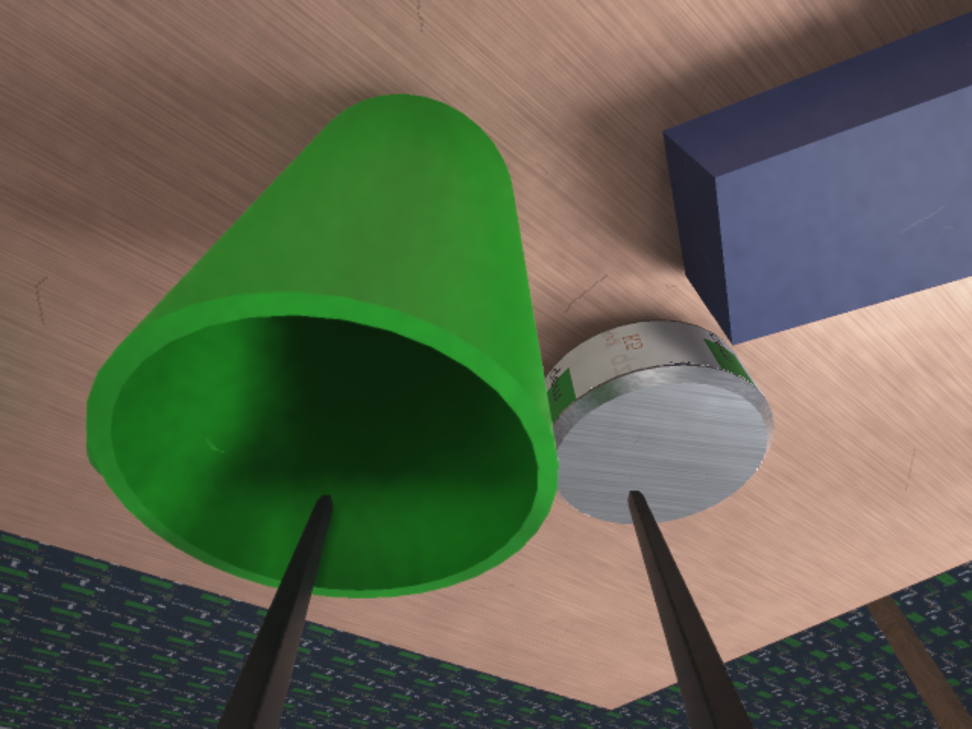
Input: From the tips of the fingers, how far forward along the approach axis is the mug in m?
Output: approximately 0.038 metres
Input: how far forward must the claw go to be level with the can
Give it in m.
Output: approximately 0.060 metres
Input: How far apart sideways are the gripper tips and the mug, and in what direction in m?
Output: 0.036 metres to the left
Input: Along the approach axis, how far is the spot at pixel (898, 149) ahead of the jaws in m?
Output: approximately 0.049 metres
